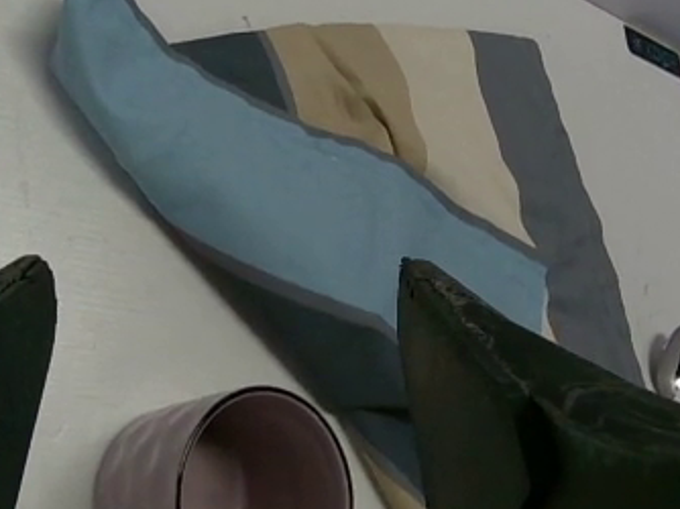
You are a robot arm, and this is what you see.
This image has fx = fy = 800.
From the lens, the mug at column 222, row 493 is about 15.9 inches away.
